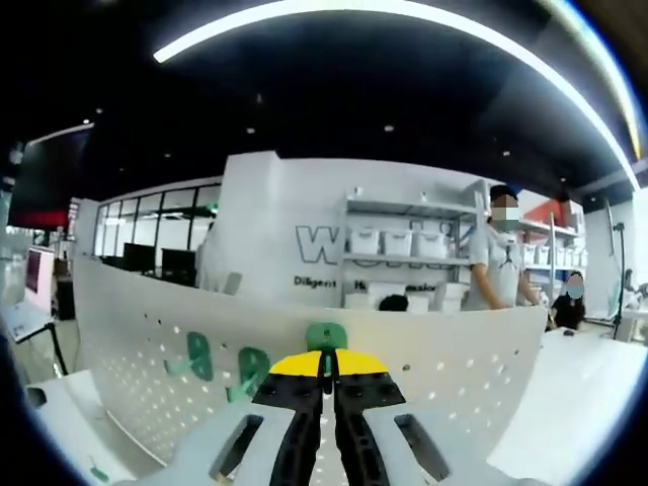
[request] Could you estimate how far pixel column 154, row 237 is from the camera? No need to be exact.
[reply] around 11 feet
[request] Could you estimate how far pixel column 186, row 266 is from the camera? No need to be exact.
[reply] around 9 feet
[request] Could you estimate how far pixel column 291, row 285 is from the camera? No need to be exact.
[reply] around 9 feet
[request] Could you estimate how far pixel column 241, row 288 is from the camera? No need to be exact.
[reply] around 8 feet
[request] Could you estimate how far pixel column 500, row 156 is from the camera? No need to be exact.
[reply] around 7 feet
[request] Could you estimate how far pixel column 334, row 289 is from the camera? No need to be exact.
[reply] around 9 feet
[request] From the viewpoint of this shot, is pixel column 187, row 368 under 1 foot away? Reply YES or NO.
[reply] YES
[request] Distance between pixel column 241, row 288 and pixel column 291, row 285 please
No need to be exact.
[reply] around 2 feet
